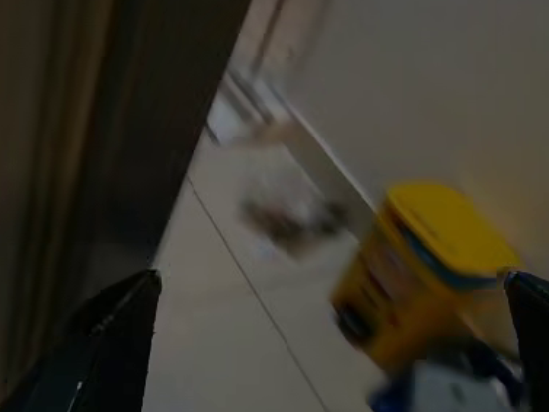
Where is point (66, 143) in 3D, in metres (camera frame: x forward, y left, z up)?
(0.096, 0.033, 0.010)

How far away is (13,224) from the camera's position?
0.344ft

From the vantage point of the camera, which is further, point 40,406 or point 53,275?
point 53,275

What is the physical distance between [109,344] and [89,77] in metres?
0.040

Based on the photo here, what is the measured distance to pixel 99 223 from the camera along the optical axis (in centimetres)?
10.0

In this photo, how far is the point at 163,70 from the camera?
0.308 ft

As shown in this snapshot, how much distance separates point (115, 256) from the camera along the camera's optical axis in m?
0.109

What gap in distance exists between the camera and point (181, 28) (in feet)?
0.298

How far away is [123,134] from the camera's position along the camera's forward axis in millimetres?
93

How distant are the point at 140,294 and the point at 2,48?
45mm

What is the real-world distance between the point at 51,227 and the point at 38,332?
3.0 centimetres

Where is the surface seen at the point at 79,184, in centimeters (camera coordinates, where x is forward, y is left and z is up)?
(9.4, 3.0, 0.3)

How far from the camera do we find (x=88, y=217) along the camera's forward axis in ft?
0.323

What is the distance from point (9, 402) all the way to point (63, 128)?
0.139ft

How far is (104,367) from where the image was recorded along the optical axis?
83 mm

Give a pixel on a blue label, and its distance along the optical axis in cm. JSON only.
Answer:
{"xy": [433, 259], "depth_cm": 87.2}
